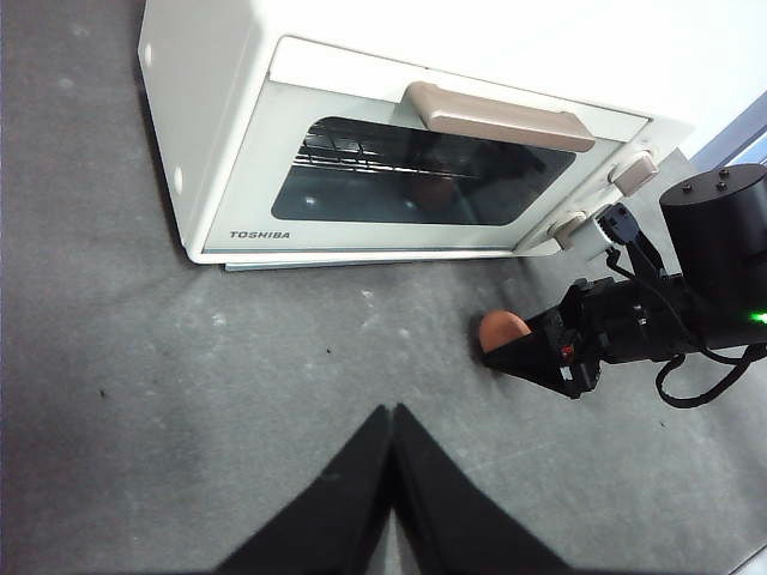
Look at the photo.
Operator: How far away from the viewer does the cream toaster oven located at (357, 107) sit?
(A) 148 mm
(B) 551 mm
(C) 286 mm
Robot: C
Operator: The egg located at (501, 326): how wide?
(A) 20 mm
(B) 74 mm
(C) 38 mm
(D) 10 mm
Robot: C
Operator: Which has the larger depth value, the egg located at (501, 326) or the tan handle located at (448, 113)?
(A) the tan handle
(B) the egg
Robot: B
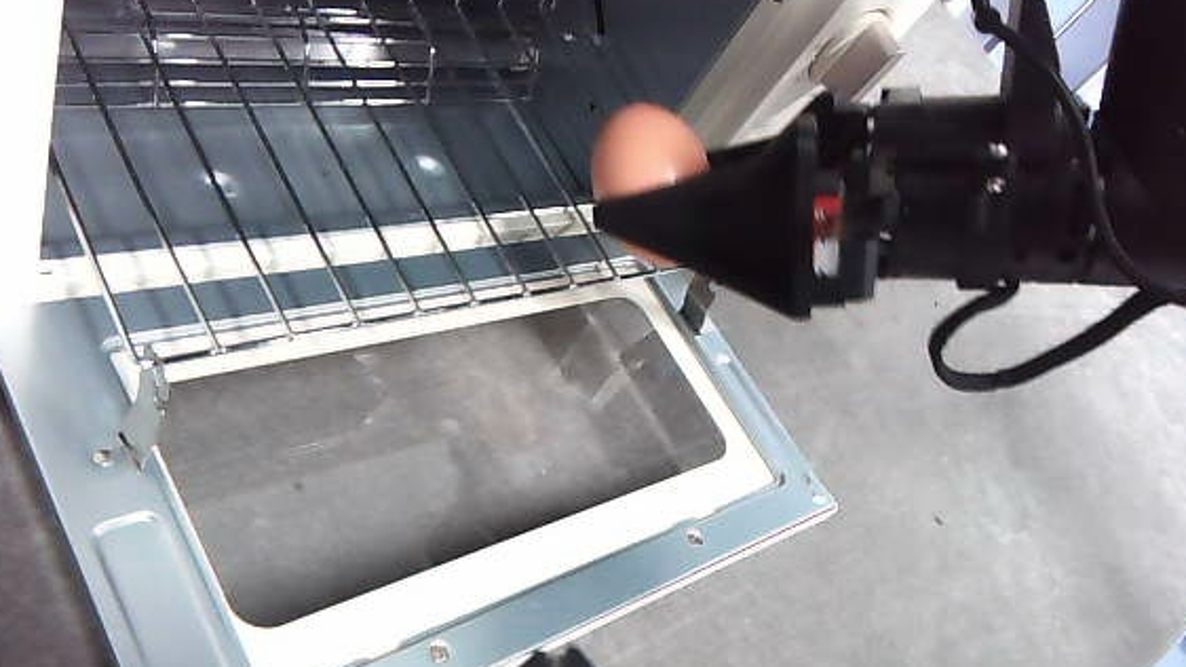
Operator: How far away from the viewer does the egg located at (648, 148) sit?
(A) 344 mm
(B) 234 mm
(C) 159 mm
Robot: A
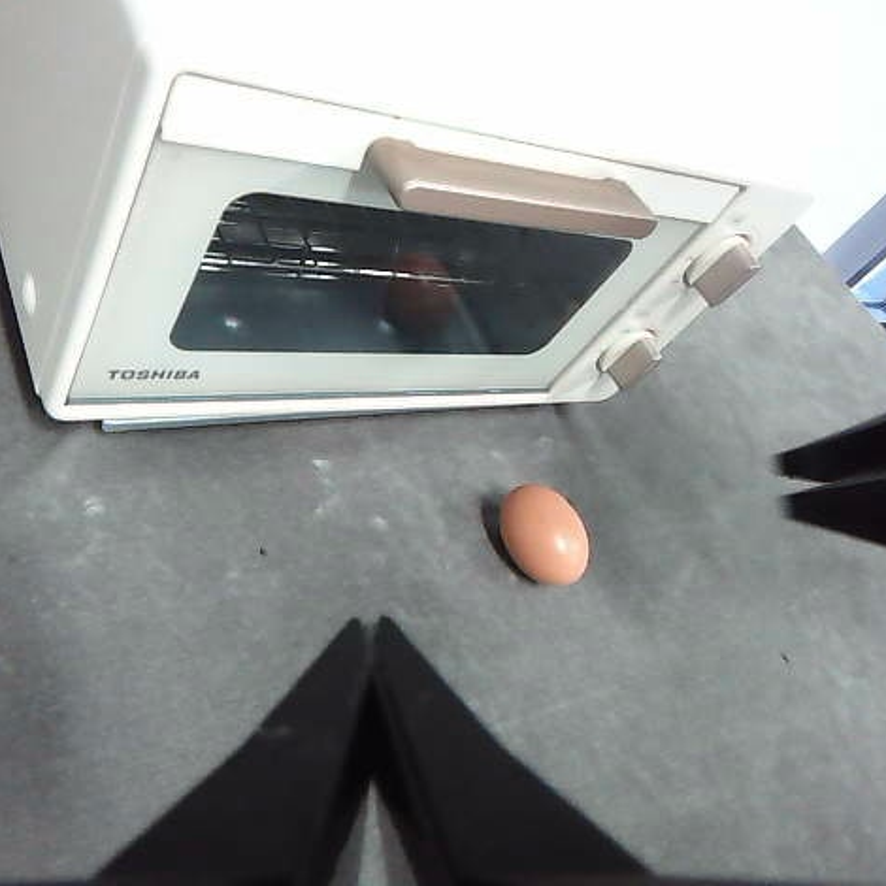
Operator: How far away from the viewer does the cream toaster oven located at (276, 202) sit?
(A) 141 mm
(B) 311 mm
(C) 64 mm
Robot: B
